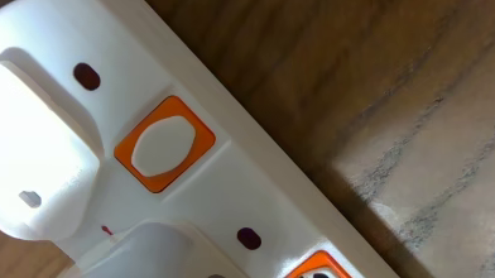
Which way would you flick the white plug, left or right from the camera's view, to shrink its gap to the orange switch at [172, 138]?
right
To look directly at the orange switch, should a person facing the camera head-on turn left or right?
right
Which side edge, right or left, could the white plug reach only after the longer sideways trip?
right
